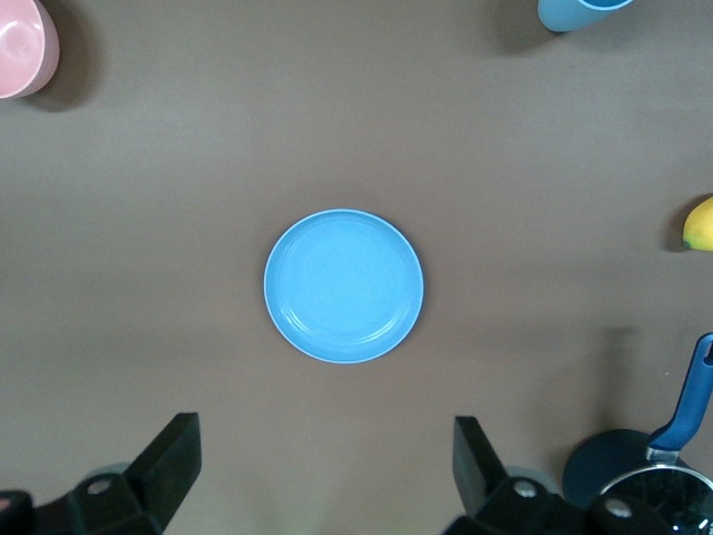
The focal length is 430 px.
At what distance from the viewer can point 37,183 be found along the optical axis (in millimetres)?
549

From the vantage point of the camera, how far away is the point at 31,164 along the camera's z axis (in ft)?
1.786

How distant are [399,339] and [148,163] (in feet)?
1.271

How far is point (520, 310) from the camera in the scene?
56.0 centimetres

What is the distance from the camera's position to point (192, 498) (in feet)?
2.117

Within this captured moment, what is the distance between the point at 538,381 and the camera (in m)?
0.581

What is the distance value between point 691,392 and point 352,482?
1.456 ft

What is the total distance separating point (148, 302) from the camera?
0.579m

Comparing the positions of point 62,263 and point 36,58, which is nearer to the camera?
point 36,58

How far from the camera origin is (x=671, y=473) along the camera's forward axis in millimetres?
518

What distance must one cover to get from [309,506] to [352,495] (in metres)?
0.069

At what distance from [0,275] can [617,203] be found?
81.0 centimetres

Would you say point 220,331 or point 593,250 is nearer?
point 593,250

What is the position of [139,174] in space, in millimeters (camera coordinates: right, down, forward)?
(-277, -120, 542)

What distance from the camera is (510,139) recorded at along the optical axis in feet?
1.688

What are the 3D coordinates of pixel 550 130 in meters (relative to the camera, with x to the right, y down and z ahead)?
(0.228, -0.165, 0.511)

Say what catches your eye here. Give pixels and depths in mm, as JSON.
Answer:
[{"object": "matte round blue plate", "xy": [343, 285], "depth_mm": 556}]

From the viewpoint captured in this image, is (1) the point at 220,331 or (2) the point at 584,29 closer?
(2) the point at 584,29
